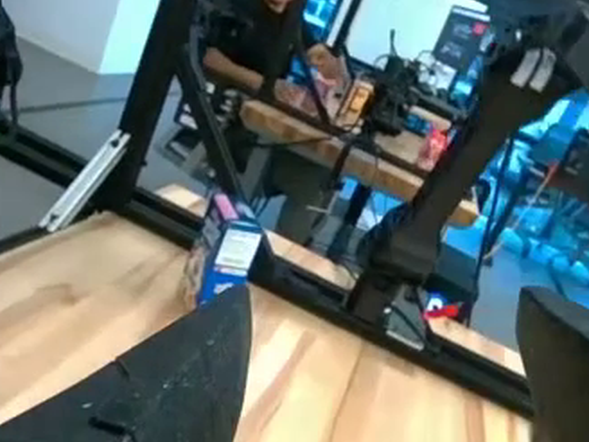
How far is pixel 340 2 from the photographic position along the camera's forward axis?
362.4cm

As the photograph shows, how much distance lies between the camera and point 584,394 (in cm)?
7.9

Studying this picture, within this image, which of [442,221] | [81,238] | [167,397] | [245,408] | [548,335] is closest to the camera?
[167,397]

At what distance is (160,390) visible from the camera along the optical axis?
0.225ft

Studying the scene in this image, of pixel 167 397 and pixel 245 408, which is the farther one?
pixel 245 408

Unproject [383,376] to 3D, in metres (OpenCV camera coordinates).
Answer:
(0.105, 0.181, 0.677)

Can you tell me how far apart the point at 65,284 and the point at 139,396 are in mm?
586

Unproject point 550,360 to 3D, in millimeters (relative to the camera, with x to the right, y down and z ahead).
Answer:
(41, 22, 90)

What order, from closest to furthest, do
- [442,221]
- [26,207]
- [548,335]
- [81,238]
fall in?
1. [548,335]
2. [442,221]
3. [81,238]
4. [26,207]

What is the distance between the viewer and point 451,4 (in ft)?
11.696

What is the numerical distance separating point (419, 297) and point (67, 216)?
469 millimetres

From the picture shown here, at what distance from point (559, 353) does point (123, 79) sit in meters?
4.829

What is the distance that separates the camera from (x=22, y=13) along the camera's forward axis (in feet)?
14.167

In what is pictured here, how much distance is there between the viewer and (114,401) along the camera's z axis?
67 mm

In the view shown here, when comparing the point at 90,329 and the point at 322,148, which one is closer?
the point at 90,329

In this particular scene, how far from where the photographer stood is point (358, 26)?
3650mm

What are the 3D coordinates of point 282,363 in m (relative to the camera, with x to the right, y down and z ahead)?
(-0.011, 0.152, 0.629)

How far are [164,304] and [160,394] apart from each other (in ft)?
1.961

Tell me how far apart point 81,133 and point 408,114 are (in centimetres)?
208.0

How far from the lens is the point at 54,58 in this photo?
458.4 centimetres

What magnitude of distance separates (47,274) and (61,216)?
11.1 cm

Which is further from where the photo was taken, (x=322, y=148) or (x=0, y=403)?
(x=322, y=148)

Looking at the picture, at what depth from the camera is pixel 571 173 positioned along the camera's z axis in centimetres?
404.1
